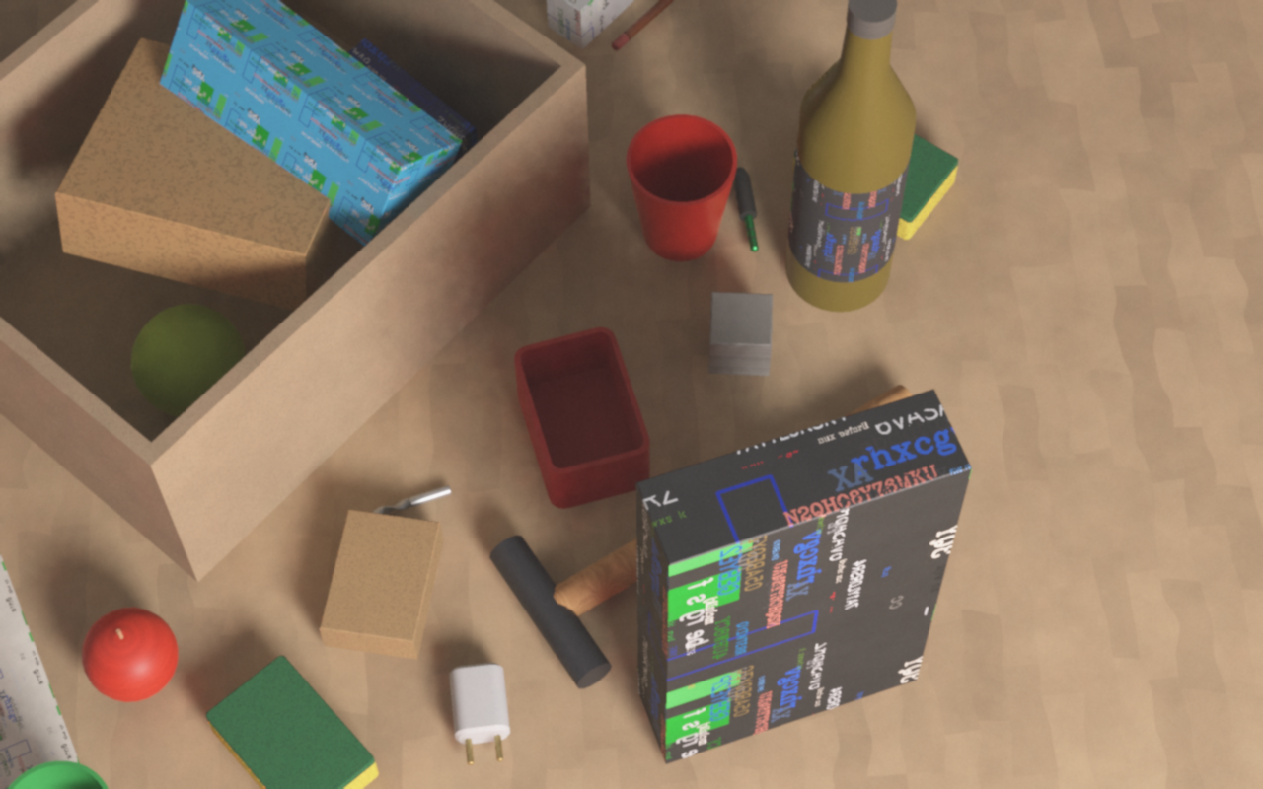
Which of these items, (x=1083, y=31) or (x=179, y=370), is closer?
(x=179, y=370)

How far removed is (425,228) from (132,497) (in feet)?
0.852

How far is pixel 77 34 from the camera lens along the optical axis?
5.220 feet

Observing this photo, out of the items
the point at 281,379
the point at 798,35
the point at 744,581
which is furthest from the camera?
the point at 798,35

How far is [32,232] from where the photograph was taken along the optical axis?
1687mm

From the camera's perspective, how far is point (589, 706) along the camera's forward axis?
1515mm

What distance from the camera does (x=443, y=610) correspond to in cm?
154.9

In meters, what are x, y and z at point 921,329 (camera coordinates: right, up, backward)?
(0.206, 0.046, -1.653)

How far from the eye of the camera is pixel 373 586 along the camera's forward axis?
1525 millimetres

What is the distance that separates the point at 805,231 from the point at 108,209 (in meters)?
0.468

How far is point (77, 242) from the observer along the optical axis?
154.2 centimetres

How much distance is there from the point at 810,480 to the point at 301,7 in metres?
0.726

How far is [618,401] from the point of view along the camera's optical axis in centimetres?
162.3

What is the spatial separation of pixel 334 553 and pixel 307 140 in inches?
10.98

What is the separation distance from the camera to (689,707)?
1.421 meters

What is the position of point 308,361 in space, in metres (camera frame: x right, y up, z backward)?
(-0.208, 0.021, -1.496)

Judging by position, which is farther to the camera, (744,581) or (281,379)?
(281,379)
